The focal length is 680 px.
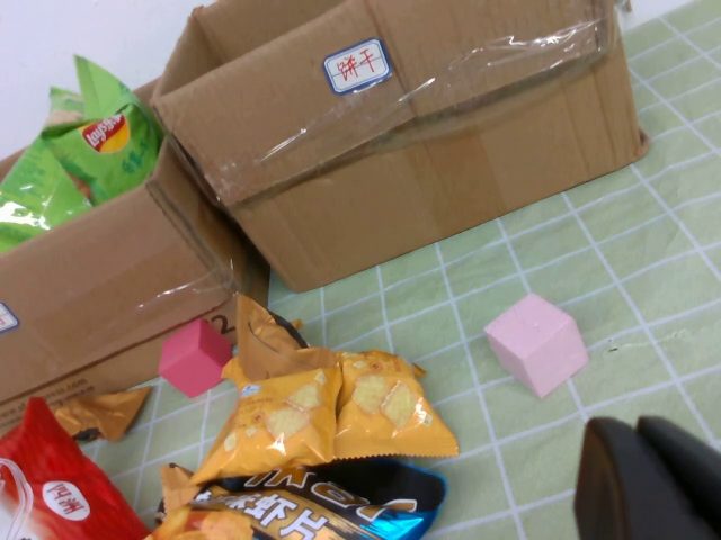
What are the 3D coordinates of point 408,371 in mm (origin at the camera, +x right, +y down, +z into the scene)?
(28, 49, 385)

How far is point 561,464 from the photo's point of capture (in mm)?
346

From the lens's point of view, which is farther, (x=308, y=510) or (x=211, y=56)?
(x=211, y=56)

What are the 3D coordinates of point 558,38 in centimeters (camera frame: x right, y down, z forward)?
(12.2, -15.1, 42.1)

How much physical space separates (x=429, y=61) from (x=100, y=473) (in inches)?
13.05

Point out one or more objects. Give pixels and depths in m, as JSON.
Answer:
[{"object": "pink cube", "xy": [536, 341], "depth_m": 0.365}, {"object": "yellow bags", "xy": [332, 411], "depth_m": 0.366}]

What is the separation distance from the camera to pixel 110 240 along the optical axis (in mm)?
460

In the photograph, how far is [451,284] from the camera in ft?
1.584

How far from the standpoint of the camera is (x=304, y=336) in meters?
0.508

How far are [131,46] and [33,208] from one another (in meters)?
0.203

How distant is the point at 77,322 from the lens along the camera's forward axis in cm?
48.7

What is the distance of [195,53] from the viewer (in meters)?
0.527

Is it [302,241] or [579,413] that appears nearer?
[579,413]

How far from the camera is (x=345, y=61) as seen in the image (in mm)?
425

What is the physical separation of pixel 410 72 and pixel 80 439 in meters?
0.366

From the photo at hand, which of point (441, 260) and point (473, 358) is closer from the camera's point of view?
point (473, 358)

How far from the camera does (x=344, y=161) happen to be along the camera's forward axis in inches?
18.46

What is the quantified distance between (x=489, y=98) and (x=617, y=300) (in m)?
0.153
